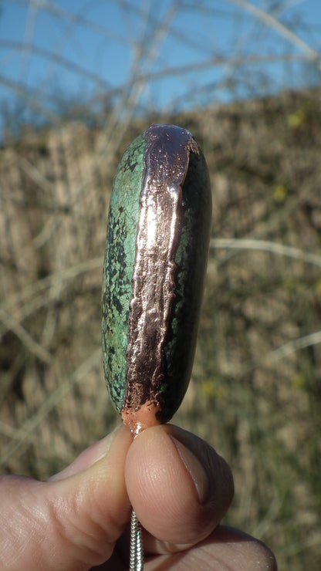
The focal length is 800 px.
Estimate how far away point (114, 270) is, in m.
0.138
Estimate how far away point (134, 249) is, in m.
0.134
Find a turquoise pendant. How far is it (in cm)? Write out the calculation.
Position in the image: (155, 273)
Endpoints: (141, 428), (167, 125)
Apparent size = √((167 - 141)² + (428 - 125)²) = 304 px
Physical size ≈ 5.2 cm
Depth = focal length · physical size / apparent size = 800 · 5.2 / 304 = 13.7 cm
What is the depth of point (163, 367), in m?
0.136
